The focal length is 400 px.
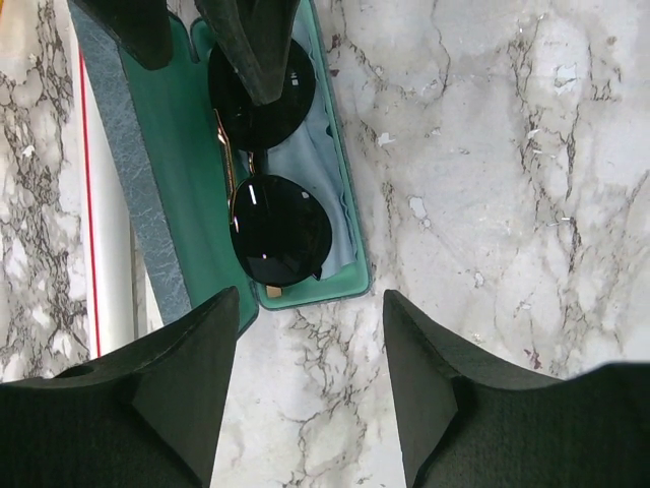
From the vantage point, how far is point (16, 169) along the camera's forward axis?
25.4 centimetres

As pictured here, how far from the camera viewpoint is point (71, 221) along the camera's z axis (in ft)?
0.84

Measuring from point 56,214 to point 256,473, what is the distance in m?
0.22

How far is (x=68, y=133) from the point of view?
24.4 cm

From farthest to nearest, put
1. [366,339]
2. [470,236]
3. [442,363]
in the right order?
[366,339], [470,236], [442,363]

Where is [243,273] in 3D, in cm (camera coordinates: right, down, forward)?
(-4.8, 1.4, 22.3)

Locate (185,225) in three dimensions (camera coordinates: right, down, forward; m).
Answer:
(-0.061, -0.010, 0.170)

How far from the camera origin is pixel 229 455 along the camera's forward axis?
0.28 metres

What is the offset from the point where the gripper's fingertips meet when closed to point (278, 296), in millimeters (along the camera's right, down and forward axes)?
(-21, 8, 77)

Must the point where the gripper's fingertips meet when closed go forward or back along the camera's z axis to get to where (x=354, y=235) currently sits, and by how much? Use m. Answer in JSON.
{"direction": "forward", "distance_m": 0.071}

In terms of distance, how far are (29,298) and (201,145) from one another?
0.19 m

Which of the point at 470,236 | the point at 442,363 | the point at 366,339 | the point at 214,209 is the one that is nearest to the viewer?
the point at 442,363

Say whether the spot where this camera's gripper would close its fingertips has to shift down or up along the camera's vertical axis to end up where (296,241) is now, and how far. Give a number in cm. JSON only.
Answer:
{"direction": "up", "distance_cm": 2.3}

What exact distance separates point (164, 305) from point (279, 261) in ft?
0.21

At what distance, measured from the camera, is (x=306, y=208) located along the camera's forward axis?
8.32 inches

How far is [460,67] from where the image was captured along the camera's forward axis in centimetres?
20.5

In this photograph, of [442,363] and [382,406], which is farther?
[382,406]

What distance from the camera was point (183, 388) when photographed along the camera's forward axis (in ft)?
0.30

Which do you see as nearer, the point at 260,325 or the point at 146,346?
the point at 146,346

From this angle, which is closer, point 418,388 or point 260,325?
point 418,388

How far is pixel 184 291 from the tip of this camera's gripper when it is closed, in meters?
0.05

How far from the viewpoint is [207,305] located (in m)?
0.13

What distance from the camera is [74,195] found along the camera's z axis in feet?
0.83

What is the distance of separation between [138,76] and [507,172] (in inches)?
7.14

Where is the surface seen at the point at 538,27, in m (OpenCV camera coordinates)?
(0.105, -0.110, 0.197)

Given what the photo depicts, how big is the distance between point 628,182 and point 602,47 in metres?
0.07

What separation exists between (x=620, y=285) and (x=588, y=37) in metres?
0.13
